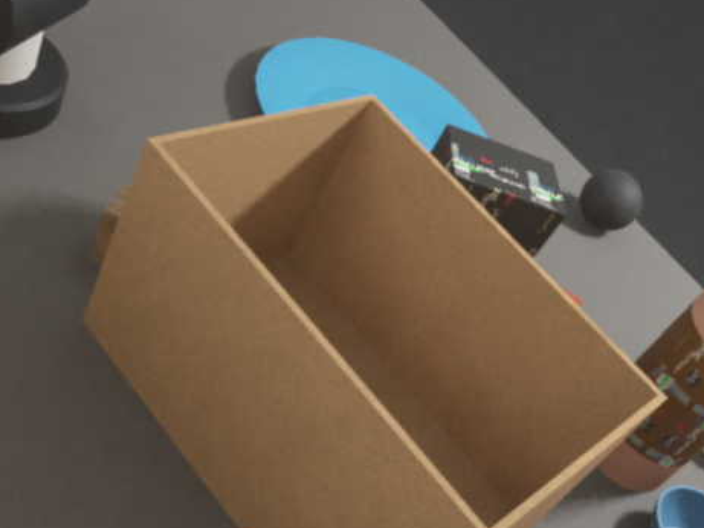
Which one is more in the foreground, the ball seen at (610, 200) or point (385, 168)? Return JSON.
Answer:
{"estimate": "point (385, 168)"}
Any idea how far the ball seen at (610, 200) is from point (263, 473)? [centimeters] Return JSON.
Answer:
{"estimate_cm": 56.6}
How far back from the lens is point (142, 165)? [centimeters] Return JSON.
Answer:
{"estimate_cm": 58.2}
